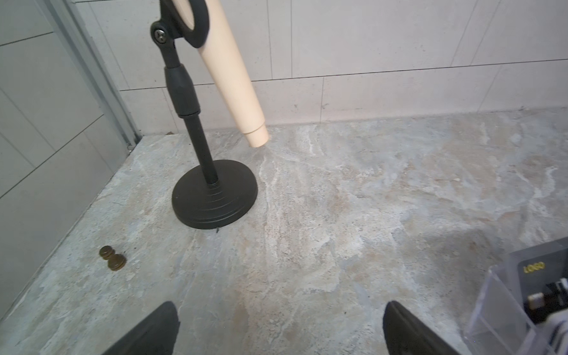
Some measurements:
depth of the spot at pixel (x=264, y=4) 35.1 centimetres.
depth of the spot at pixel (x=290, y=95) 42.7 centimetres.
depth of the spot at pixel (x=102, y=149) 35.8 centimetres.
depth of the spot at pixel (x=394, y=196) 27.3 centimetres.
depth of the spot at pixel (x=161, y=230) 25.2 centimetres.
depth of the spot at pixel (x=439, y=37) 37.7 centimetres.
